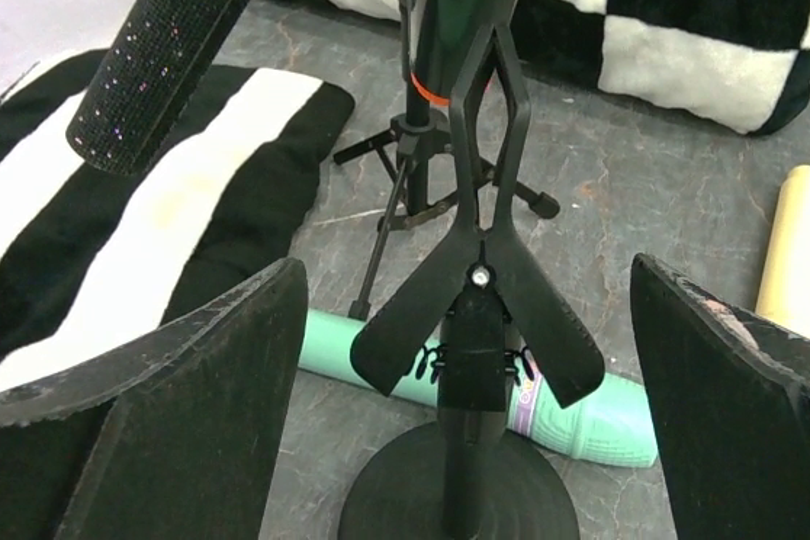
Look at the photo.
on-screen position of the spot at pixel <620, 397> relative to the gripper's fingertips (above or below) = below
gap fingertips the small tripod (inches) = 9.3
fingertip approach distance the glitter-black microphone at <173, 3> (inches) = 5.8
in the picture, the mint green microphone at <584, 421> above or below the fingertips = below
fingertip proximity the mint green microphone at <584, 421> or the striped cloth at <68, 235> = mint green microphone
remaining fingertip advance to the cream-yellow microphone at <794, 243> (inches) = 6.1
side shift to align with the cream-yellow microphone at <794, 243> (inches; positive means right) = 8.4
